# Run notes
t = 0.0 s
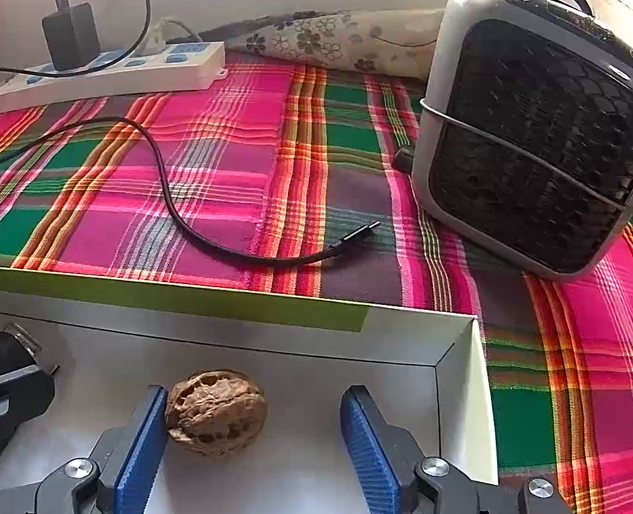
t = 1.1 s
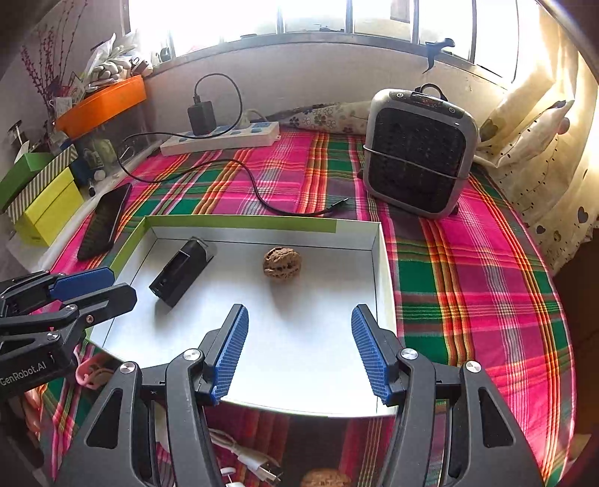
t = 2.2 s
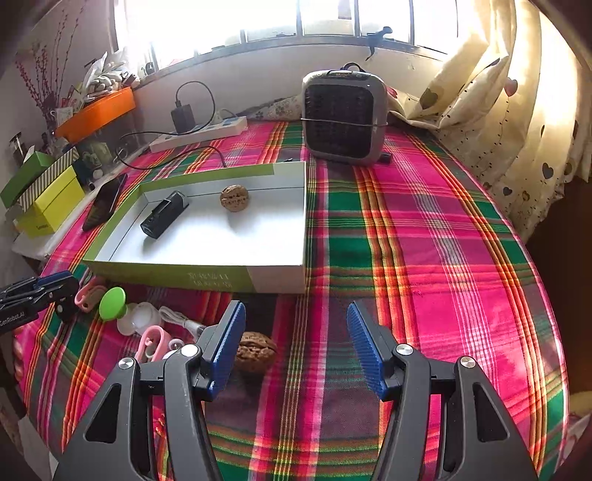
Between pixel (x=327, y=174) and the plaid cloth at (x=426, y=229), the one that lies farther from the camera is pixel (x=327, y=174).
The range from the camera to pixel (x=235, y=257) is 20.0 centimetres.
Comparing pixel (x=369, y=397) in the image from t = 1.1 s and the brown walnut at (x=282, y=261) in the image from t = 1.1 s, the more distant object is the brown walnut at (x=282, y=261) in the image from t = 1.1 s.
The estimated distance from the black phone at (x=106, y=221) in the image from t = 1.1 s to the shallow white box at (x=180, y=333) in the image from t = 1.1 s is 24.4 centimetres.
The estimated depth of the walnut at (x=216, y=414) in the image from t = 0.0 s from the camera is 9.6 centimetres.
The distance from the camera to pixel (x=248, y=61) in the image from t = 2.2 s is 41.2 centimetres.
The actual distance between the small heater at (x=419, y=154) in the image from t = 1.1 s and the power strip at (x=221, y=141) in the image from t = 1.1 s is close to 34.1 centimetres.
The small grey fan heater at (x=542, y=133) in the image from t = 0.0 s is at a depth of 13.5 centimetres.
